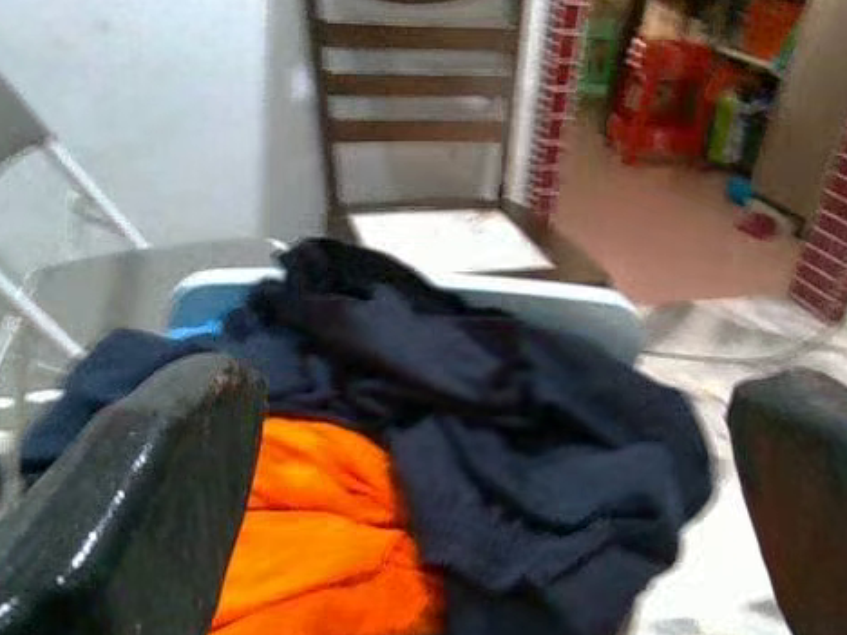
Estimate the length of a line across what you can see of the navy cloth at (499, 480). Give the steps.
Real span ≈ 29.0 cm
Edges: (225, 331), (662, 569)
Apparent span = √((662 − 225)² + (569 − 331)²) = 498 px
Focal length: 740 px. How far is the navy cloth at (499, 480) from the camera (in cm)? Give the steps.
Distance = focal length × real span / apparent span = 740 × 29.0 / 498 = 43.1 cm
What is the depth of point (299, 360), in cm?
43.9
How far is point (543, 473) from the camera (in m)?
0.440
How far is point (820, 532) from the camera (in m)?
0.080
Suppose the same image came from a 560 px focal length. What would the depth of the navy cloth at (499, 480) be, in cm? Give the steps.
Distance = focal length × real span / apparent span = 560 × 29.0 / 498 = 32.6 cm
